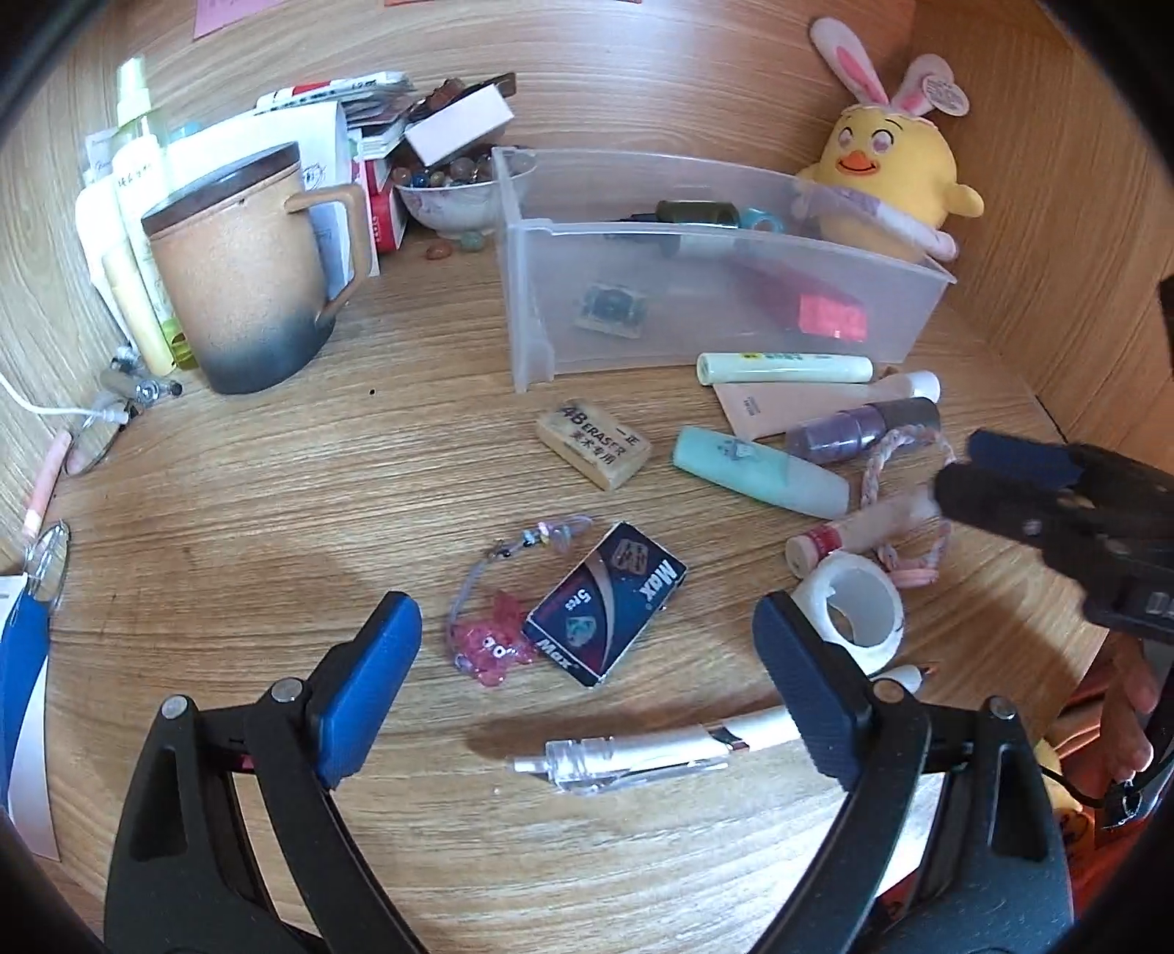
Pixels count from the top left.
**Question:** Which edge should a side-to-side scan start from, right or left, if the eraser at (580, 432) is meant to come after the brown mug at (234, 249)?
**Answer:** left

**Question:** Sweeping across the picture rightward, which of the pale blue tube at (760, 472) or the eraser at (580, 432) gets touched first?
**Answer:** the eraser

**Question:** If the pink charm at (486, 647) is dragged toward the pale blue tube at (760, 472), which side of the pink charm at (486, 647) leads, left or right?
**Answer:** right

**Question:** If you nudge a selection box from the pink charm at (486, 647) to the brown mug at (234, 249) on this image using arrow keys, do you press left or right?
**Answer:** left

